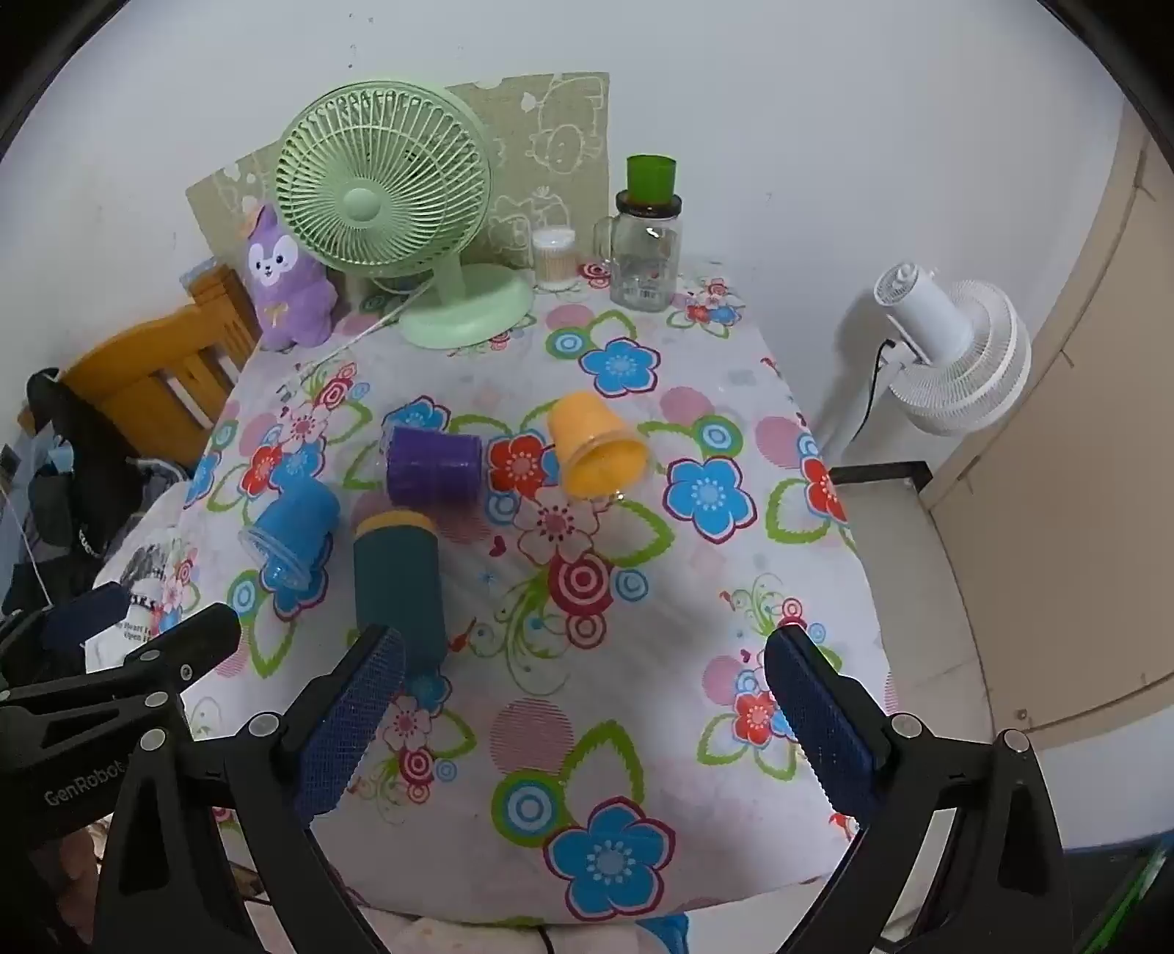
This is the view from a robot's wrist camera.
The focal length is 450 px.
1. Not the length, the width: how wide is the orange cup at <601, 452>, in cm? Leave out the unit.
6.5
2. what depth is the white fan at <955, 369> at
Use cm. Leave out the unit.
49.0
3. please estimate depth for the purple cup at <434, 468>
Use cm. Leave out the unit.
33.6
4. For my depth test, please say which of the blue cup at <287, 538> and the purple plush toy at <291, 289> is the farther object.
purple plush toy
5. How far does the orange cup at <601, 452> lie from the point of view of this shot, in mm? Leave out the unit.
349
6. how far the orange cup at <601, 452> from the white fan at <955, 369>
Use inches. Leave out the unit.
23.2
